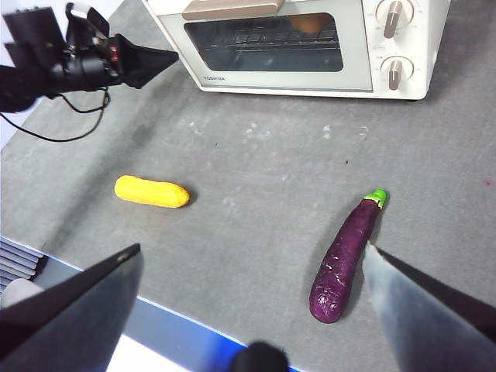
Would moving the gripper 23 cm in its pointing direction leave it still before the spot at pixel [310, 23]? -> Yes.
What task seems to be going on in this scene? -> A gripper seems to be handling toy-like vegetables near a toaster oven.
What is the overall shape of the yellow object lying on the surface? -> Short, rounded cylinder
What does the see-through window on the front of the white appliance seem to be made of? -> Dark glass
